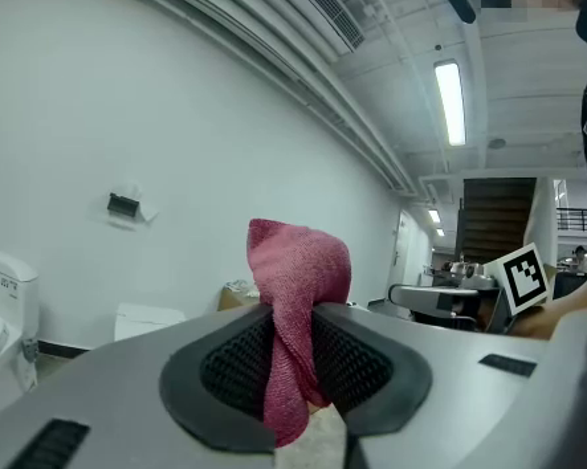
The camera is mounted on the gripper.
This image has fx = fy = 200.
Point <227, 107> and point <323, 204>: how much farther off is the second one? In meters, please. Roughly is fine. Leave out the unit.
0.9
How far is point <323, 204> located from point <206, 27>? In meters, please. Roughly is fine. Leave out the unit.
2.0
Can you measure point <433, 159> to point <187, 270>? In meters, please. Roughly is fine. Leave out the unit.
3.5
